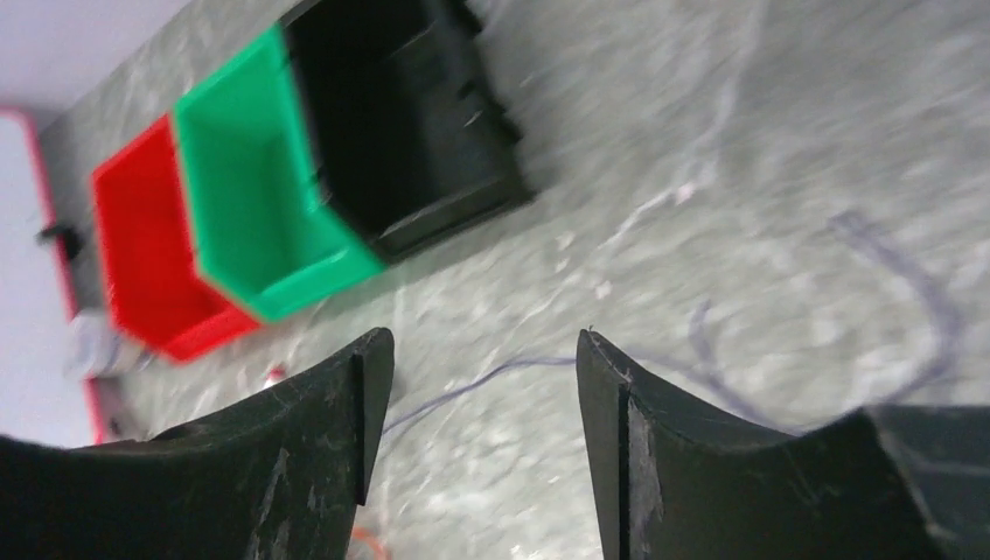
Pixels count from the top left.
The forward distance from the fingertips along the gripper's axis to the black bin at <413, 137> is 24.7 centimeters.
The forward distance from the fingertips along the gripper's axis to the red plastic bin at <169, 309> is 18.1 centimeters.
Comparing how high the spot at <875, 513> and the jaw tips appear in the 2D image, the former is lower.
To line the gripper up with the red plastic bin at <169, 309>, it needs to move 29.0 centimeters left.
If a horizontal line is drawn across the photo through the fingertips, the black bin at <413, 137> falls above it.
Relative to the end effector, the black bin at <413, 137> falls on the left.
